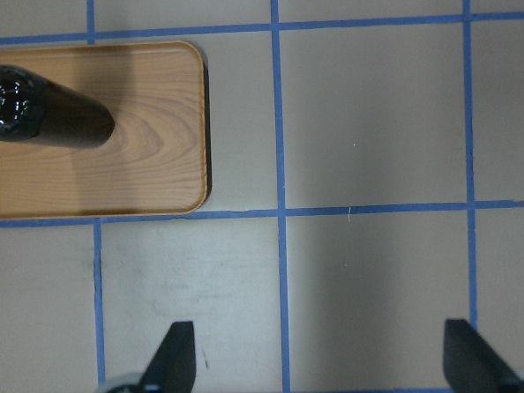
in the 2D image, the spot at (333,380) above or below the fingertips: Below.
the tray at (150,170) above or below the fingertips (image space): Above.
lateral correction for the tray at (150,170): Left.
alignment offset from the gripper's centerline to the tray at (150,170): 18.7 centimetres left, then 3.4 centimetres up.
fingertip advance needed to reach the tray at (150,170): 37.4 centimetres.
